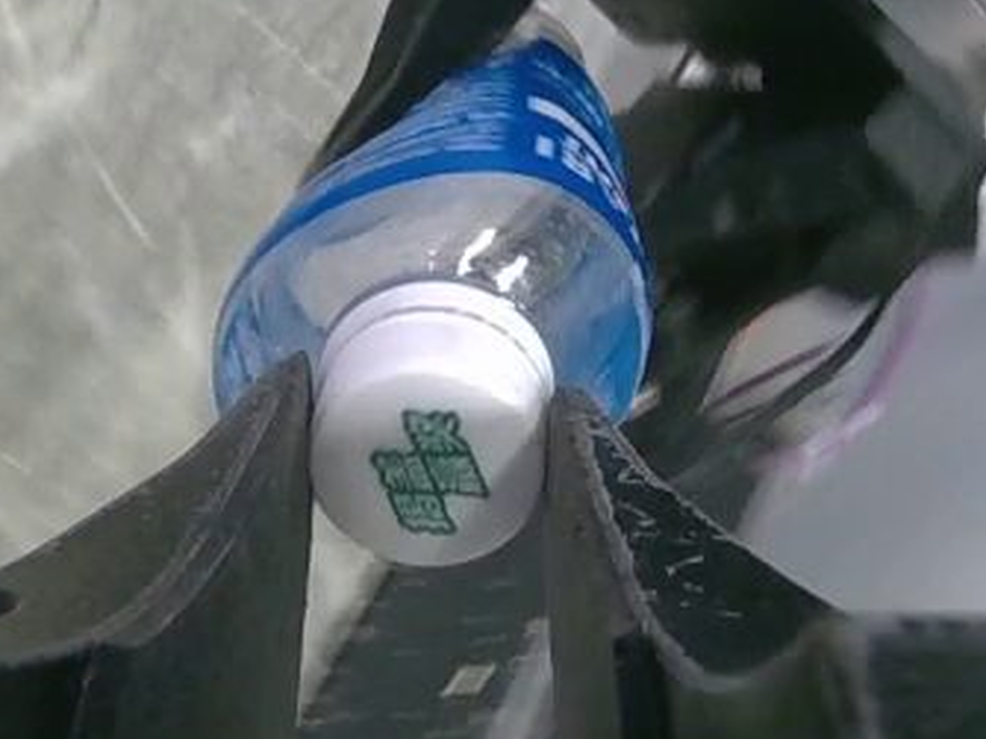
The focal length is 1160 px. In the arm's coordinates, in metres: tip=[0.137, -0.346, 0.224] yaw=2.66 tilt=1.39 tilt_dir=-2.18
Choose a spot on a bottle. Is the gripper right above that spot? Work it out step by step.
Bottle: at (454, 272)
Where the gripper would land: (442, 400)
Offset right in the image ≈ -0.002 m
Offset up in the image ≈ 0.016 m
Image right, in the arm's axes = (cos(yaw), sin(yaw)) = (cos(2.66), sin(2.66)) = (-0.886, 0.463)
Image up, in the arm's axes = (-sin(yaw), cos(yaw)) = (-0.463, -0.886)
Move = offset right × image right + offset up × image up = -0.002 × (-0.886, 0.463) + 0.016 × (-0.463, -0.886) = (-0.006, -0.015) m
Target = tip + move = (0.137, -0.346) + (-0.006, -0.015) = (0.131, -0.361) m
Length of the move = √((-0.006)² + (-0.015)²) = 0.016 m
Lined up (within 0.02 m)? 0.016 < 0.02, so yes
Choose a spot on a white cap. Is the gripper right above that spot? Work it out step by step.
White cap: at (437, 381)
Where the gripper would land: (442, 400)
Offset right in the image ≈ -0.009 m
Offset up in the image ≈ -0.004 m
Image right, in the arm's axes = (cos(yaw), sin(yaw)) = (cos(2.66), sin(2.66)) = (-0.886, 0.463)
Image up, in the arm's axes = (-sin(yaw), cos(yaw)) = (-0.463, -0.886)
Move = offset right × image right + offset up × image up = -0.009 × (-0.886, 0.463) + (-0.004) × (-0.463, -0.886) = (0.010, -0.001) m
Target = tip + move = (0.137, -0.346) + (0.010, -0.001) = (0.147, -0.347) m
Length of the move = √(0.010² + (-0.001)²) = 0.010 m
Lined up (within 0.02 m)? 0.010 < 0.02, so yes
